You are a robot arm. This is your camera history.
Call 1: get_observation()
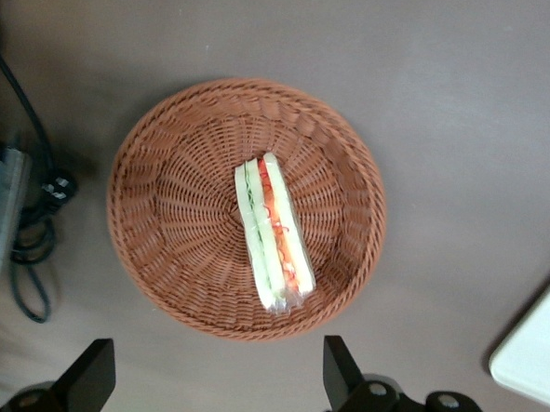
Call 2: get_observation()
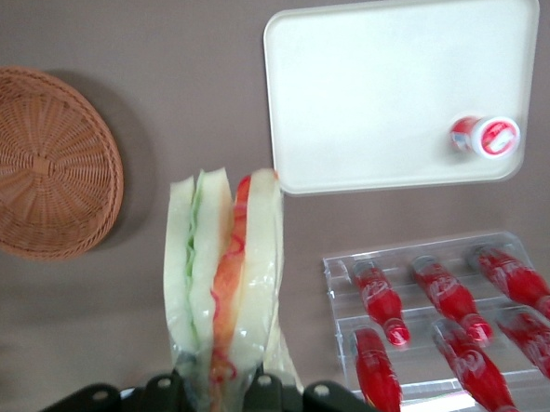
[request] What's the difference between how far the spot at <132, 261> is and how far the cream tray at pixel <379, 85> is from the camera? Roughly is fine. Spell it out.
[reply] Three inches.
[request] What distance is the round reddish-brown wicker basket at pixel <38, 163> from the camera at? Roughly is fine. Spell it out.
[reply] Twenty-two inches.
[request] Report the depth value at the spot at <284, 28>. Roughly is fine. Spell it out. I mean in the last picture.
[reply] Twenty inches.
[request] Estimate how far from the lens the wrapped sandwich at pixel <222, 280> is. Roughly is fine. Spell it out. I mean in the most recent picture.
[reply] Five inches.
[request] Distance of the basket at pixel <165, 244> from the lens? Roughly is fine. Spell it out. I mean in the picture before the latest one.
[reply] Seventeen inches.
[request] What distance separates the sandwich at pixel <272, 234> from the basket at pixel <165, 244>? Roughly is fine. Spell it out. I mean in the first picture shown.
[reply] Six inches.
